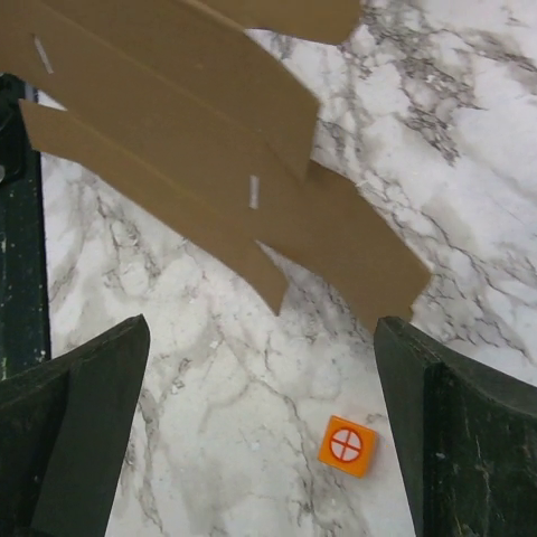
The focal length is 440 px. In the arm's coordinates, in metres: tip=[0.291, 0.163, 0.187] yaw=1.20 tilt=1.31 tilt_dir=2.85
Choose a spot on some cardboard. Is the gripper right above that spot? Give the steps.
Cardboard: pixel (185, 114)
Going straight down, the gripper lands at: (339, 396)
Offset right in the picture ≈ -0.051 m
Offset up in the picture ≈ 0.128 m
Picture right, in the arm's axes = (cos(yaw), sin(yaw)) = (cos(1.20), sin(1.20)) = (0.362, 0.932)
Picture up, in the arm's axes = (-sin(yaw), cos(yaw)) = (-0.932, 0.362)
Move = offset right × picture right + offset up × picture up = -0.051 × (0.362, 0.932) + 0.128 × (-0.932, 0.362) = (-0.138, -0.001) m
Target = tip + move = (0.291, 0.163) + (-0.138, -0.001) = (0.153, 0.162) m
Length of the move = √((-0.138)² + (-0.001)²) = 0.138 m
Lined up (within 0.02 m)? 0.138 ≥ 0.02, so no
